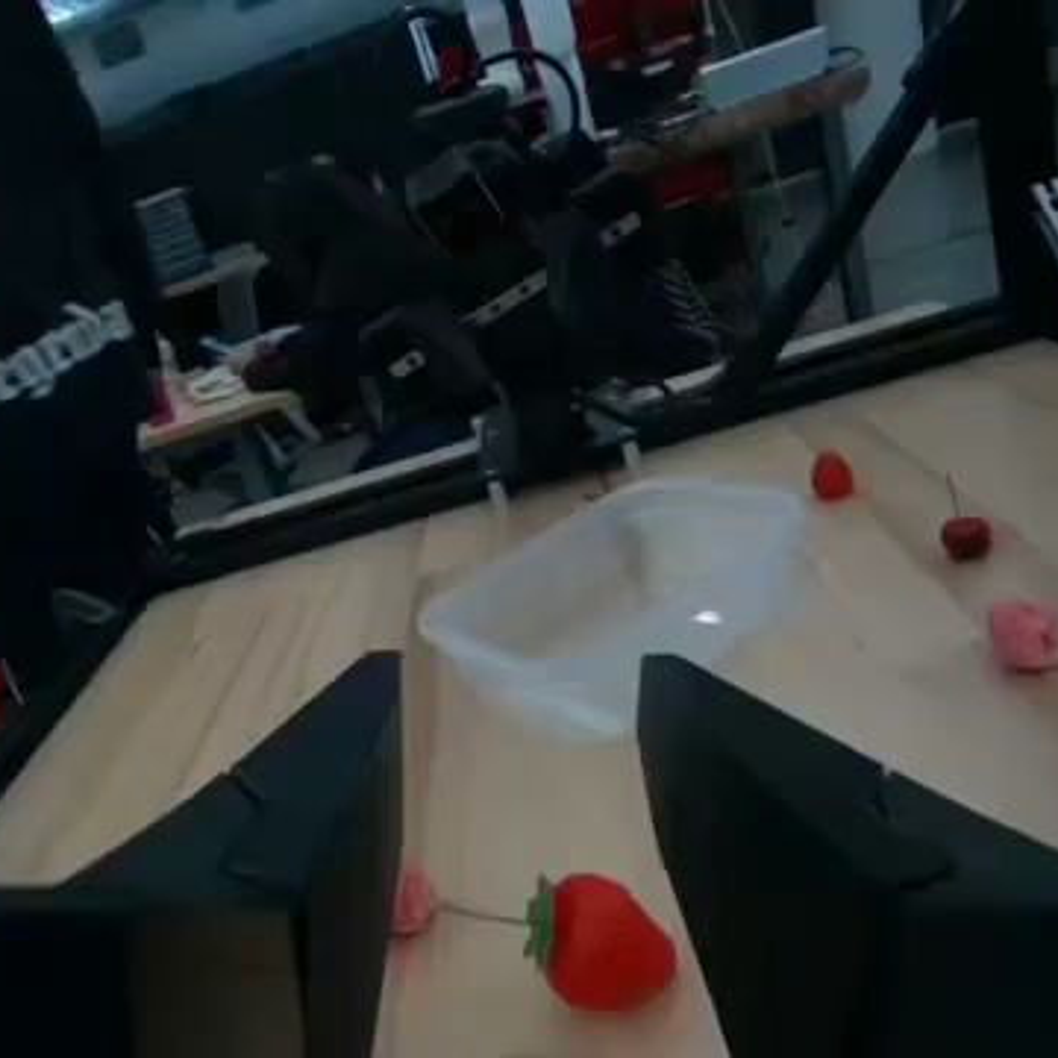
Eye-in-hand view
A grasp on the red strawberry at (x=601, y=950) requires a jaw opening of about 47 millimetres.
